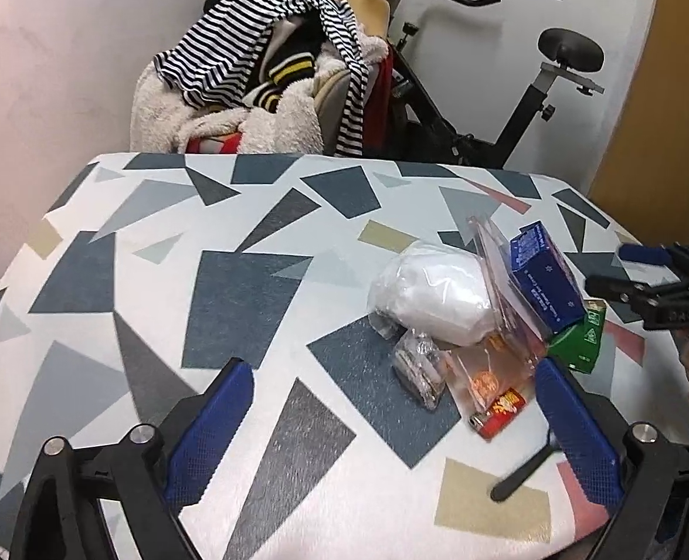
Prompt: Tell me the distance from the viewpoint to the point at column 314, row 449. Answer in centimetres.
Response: Depth: 22.4 cm.

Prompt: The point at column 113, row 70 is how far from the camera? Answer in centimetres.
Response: Roughly 72.8 cm.

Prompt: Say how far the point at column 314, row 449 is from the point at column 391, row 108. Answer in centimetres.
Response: They're about 114.0 cm apart.

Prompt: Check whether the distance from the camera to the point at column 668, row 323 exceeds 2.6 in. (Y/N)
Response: Y

